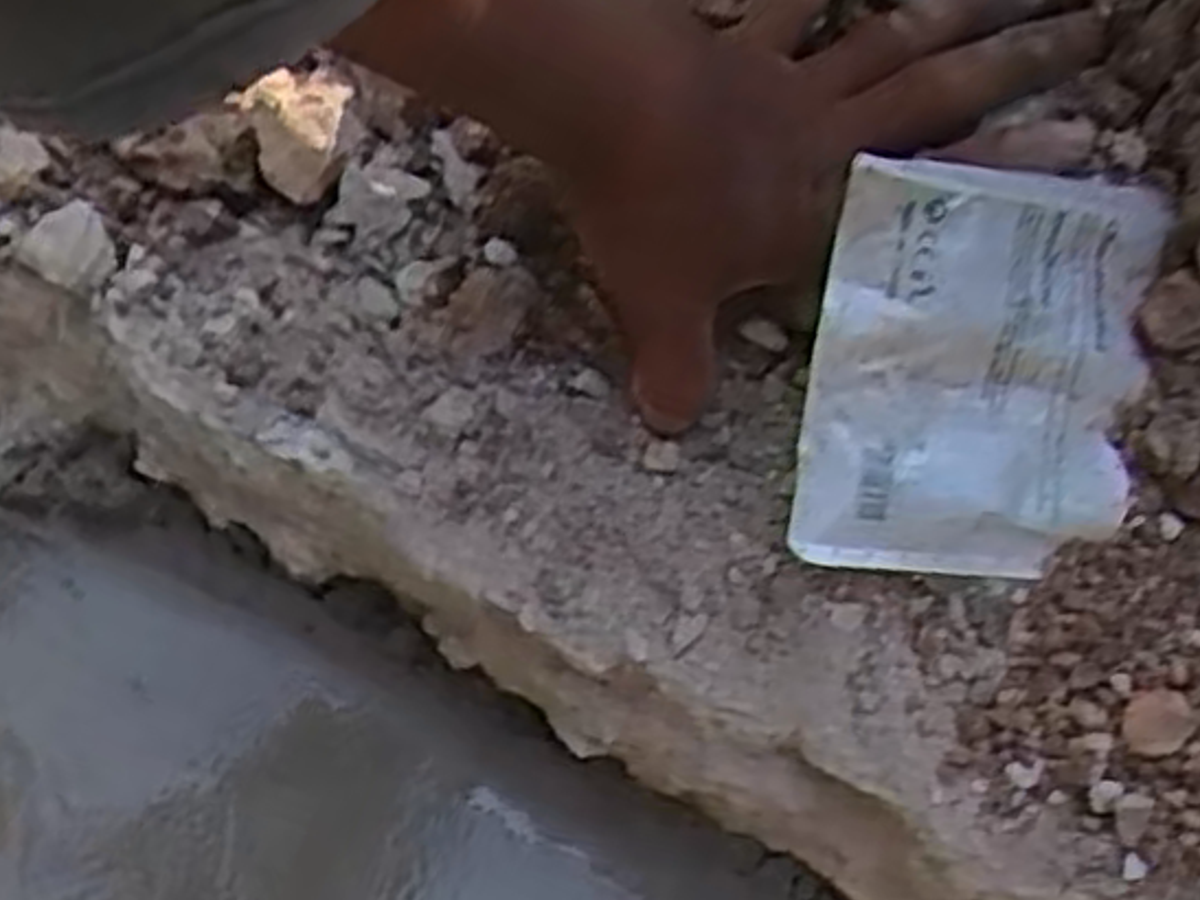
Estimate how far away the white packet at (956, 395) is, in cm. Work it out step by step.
Endpoints: (999, 169), (940, 575)
True span: about 11.5 cm
Span in the image = sqrt((999 - 940)^2 + (575 - 169)^2) = 410 px
Focal length: about 1420 px
Depth = focal length * true span / span in the image = 1420 * 11.5 / 410 = 39.8 cm
